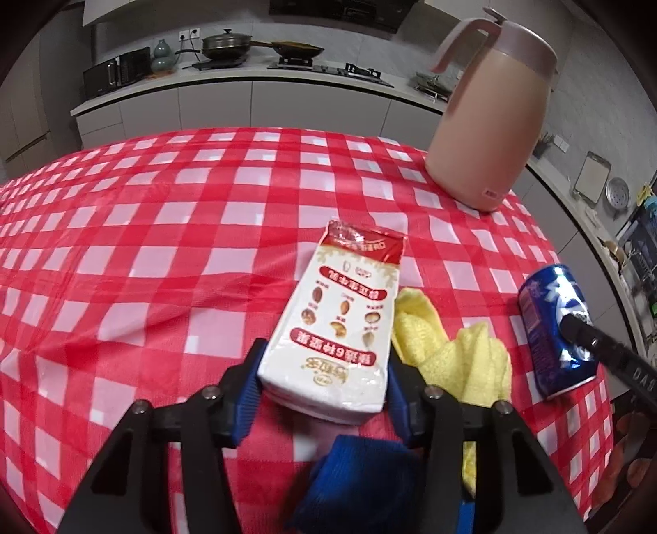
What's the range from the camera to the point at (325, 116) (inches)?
47.2 inches
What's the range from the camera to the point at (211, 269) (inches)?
6.3 inches
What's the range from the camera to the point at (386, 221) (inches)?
8.5 inches
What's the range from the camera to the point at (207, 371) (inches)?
4.8 inches
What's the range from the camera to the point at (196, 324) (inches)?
5.3 inches
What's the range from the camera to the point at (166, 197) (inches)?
7.7 inches
